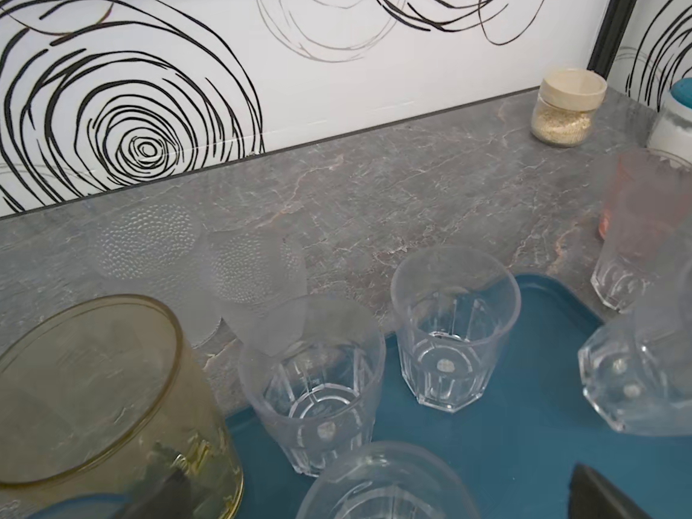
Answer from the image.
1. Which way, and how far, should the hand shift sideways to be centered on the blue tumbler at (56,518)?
left 10.6 cm
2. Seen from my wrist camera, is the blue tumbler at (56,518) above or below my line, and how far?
down 4.5 cm
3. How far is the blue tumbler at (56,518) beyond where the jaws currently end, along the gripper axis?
2.3 cm
